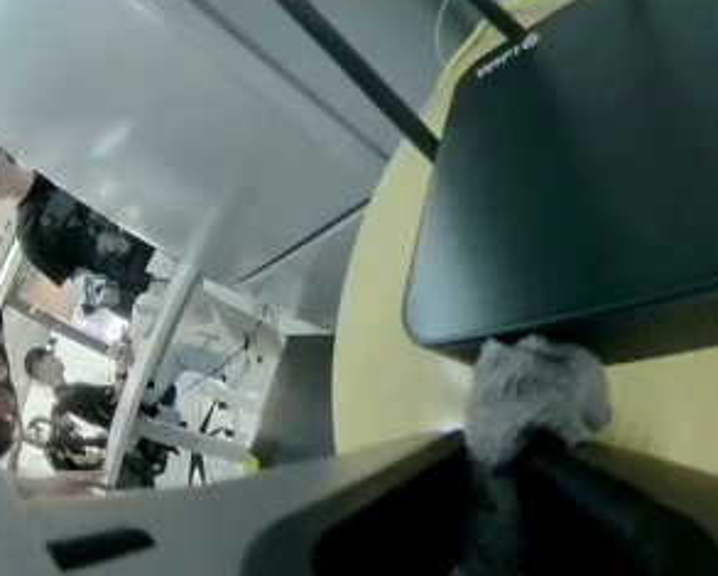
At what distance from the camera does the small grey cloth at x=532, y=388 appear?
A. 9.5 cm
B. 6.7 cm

A

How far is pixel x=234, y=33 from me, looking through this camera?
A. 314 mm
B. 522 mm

A

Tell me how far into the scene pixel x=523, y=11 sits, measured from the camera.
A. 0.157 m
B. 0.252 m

B

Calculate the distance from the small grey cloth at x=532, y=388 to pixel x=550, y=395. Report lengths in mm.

5 mm.

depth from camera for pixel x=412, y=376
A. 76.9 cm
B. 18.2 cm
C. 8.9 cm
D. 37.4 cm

B

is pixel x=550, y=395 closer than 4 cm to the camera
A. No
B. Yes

A

